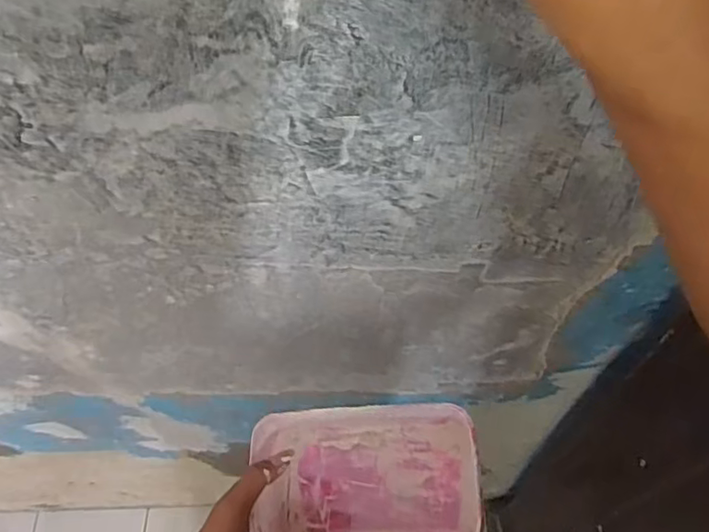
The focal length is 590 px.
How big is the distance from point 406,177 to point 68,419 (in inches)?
31.52

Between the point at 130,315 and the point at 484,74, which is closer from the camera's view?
the point at 484,74

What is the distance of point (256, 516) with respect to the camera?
47.9 cm

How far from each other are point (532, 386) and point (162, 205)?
62.8 centimetres

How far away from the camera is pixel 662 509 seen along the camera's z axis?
689 millimetres

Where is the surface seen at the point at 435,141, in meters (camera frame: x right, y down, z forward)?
(0.063, -0.097, 0.465)

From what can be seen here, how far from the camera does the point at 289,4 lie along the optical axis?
35.9cm

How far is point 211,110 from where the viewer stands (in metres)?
0.42

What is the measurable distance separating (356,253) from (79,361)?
1.418 ft

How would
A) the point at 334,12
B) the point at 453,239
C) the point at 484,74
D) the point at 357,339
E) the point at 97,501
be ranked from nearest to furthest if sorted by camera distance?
1. the point at 334,12
2. the point at 484,74
3. the point at 453,239
4. the point at 357,339
5. the point at 97,501

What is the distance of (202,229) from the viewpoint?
54.5 cm

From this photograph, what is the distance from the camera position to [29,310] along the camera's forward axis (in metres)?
0.66

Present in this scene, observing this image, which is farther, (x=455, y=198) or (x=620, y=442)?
(x=620, y=442)

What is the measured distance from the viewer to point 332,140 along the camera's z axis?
458 mm

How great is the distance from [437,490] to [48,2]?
46.8 centimetres

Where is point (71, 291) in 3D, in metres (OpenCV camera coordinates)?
(-0.304, 0.028, 0.625)

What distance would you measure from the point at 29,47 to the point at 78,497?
1484 mm

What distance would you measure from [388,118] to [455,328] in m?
0.36

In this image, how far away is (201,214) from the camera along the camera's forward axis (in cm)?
52.7

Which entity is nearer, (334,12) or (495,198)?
(334,12)

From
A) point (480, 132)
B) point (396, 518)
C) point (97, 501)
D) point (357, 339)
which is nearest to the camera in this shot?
point (480, 132)

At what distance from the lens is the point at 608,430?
83.4 centimetres

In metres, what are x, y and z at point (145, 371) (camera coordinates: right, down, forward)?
(-0.288, 0.144, 0.803)
